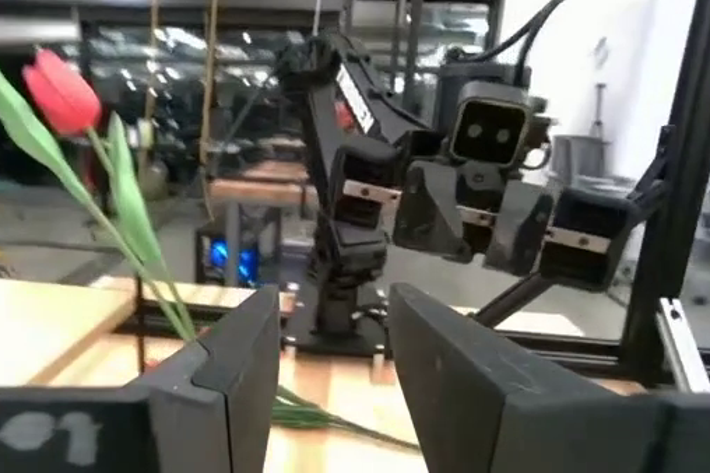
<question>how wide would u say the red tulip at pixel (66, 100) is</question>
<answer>31 mm</answer>
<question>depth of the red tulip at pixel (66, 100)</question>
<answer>261 mm</answer>
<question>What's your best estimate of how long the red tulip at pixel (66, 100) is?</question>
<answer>50 mm</answer>
